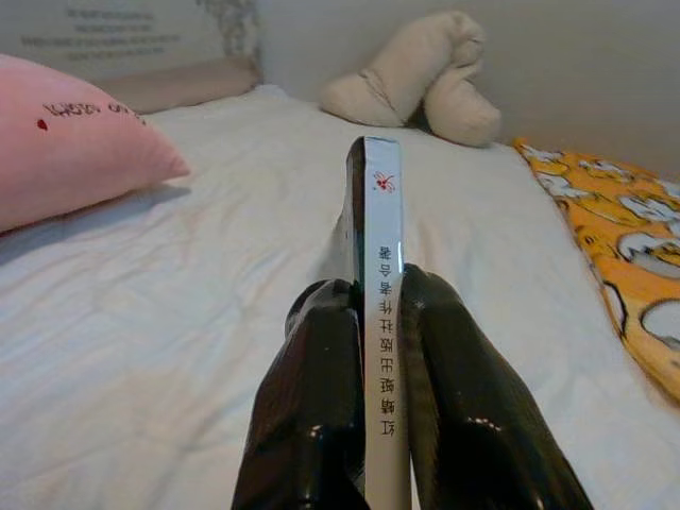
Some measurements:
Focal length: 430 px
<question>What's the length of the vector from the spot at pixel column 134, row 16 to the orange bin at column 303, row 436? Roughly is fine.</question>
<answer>This image doesn't seem to have an orange bin in it.</answer>
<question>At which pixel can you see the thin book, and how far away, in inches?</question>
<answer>column 380, row 256, 4 inches</answer>
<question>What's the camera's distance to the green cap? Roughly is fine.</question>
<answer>The camera can't see the green cap from here.</answer>
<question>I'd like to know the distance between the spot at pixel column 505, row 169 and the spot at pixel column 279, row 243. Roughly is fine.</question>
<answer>26 inches</answer>
